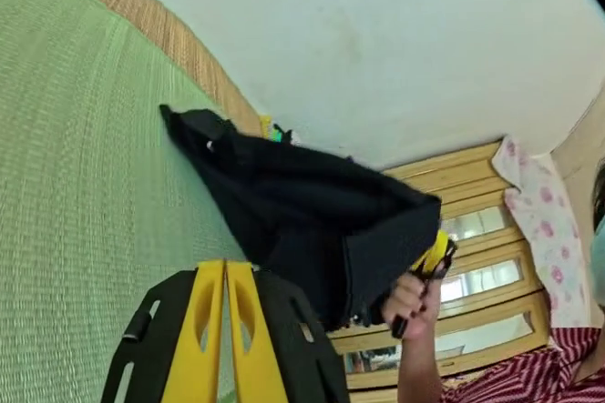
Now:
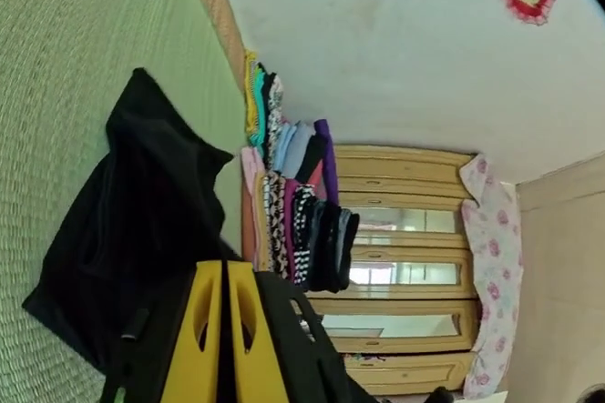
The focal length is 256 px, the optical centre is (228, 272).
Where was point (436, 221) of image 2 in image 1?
[488, 220]
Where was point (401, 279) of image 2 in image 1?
[471, 289]
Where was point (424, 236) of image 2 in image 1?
[480, 239]
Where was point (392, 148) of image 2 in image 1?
[423, 162]
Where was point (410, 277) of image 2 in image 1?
[479, 284]
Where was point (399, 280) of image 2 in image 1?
[470, 291]
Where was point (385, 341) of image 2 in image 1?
[468, 357]
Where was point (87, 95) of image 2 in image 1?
[145, 200]
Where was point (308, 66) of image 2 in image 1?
[321, 112]
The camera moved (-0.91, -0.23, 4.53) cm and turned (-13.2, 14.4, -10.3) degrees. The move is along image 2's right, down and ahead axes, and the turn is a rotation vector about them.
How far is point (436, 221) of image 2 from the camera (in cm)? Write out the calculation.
Same point in image 1: (488, 220)
Lens distortion: too large to triangulate
Estimated depth ≈ 145.8 cm
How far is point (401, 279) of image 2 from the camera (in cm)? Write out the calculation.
Same point in image 1: (471, 289)
Lens distortion: too large to triangulate
Estimated depth ≈ 155.6 cm
